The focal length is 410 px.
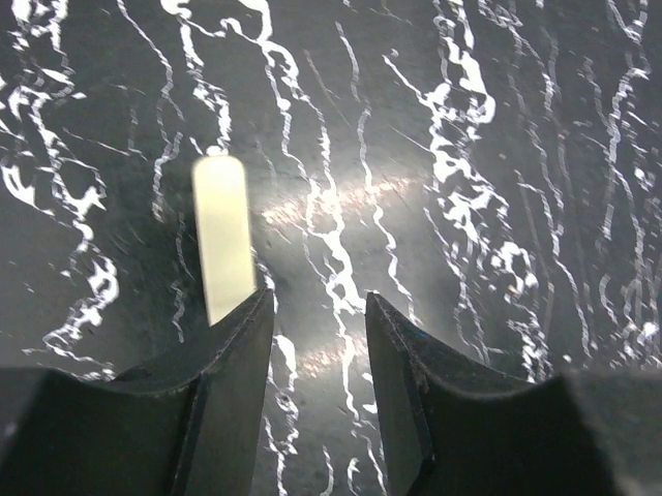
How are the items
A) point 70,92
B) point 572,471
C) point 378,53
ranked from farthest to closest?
point 378,53
point 70,92
point 572,471

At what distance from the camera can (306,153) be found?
0.900ft

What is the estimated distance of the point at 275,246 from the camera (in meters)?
0.27

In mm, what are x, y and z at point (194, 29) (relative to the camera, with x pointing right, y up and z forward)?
(-82, 142, 256)

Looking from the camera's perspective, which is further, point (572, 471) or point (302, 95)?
point (302, 95)

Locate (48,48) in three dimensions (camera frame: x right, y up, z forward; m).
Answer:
(-0.165, 0.122, 0.240)

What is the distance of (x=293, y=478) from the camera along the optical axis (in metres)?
0.28

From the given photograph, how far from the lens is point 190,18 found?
0.26m

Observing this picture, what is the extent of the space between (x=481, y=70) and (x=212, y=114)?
0.645 ft

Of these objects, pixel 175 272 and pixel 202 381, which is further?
pixel 175 272

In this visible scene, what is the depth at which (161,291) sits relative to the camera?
260 millimetres

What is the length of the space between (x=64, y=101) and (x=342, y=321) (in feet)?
0.74

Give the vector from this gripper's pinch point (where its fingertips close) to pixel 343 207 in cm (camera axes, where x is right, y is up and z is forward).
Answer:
(1.6, 4.9, 13.2)

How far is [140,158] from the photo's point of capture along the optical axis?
254 mm

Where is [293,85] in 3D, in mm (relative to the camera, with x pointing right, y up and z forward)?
(-20, 111, 270)

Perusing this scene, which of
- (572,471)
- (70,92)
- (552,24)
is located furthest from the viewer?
(552,24)

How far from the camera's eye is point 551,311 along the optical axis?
319 millimetres

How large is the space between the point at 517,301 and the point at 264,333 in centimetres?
25.3

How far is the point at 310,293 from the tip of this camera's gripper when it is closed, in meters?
0.13

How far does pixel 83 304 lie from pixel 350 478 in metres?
0.22

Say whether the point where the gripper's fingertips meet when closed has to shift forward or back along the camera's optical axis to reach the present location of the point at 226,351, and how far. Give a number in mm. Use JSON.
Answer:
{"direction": "back", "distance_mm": 62}

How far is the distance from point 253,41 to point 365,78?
78 millimetres

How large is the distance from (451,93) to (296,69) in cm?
11.4

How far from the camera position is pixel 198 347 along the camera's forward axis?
9.0 centimetres

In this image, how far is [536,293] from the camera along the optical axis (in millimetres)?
316

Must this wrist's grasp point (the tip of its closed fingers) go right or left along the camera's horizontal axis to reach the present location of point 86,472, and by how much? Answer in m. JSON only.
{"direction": "left", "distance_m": 0.021}
